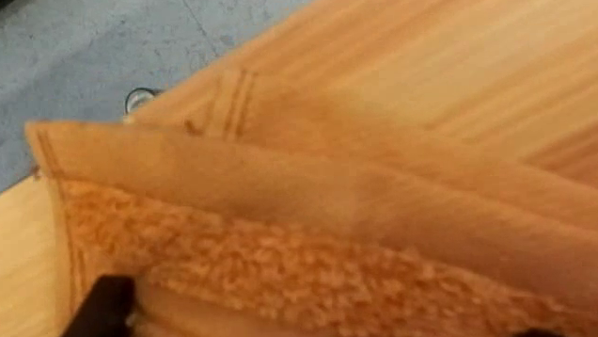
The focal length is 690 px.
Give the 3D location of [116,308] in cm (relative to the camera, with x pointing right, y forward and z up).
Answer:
(-3.5, 12.8, -2.7)

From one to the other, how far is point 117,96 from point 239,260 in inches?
25.19

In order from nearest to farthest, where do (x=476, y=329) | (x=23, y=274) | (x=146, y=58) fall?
(x=476, y=329), (x=23, y=274), (x=146, y=58)

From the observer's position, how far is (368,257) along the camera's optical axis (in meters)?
0.134

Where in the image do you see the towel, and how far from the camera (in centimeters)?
(405, 280), 13.3 centimeters

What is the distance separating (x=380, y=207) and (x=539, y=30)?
41mm

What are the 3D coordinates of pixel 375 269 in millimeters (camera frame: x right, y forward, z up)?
(14, 133, -19)

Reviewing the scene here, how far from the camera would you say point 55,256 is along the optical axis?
151 mm

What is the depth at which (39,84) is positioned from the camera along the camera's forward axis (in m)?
0.747

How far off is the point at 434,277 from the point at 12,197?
0.095 metres

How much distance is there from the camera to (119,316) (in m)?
0.128

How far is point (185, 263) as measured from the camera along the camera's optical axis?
0.450 ft

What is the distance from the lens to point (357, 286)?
0.437ft

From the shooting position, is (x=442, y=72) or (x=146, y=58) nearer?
(x=442, y=72)

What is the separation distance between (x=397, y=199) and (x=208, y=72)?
45mm

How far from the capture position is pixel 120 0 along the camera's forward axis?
727mm

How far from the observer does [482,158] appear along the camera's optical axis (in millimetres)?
132

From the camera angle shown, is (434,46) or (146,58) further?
(146,58)
